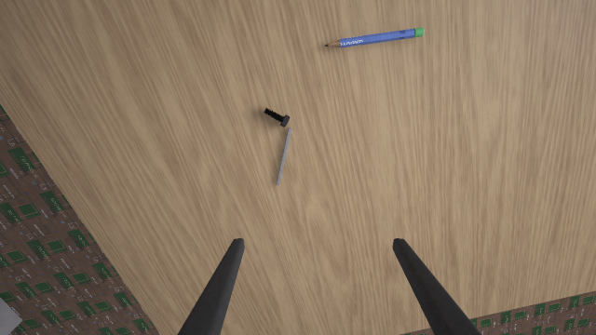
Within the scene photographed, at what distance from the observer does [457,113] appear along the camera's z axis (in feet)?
1.043

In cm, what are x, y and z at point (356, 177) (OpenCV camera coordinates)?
(7.6, 1.3, 34.3)

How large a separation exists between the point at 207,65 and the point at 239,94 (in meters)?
0.044

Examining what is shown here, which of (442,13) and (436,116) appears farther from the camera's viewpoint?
(436,116)

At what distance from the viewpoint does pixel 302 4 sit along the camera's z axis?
26.6 centimetres

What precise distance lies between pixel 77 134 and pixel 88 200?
87 millimetres

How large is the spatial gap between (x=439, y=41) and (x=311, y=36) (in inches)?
5.46

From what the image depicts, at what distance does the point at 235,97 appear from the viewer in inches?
11.68

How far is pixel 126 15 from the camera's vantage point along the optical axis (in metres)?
0.261

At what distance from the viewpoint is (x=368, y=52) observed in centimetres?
28.6

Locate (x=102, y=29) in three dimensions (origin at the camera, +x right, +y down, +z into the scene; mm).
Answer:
(-195, -139, 265)

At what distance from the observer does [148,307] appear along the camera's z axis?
1.346ft

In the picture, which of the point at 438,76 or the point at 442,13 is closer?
the point at 442,13

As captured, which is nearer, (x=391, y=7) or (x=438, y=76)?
(x=391, y=7)

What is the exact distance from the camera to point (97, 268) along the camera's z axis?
1.298 m

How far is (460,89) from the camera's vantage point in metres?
0.307

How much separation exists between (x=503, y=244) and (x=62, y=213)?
156.3 cm
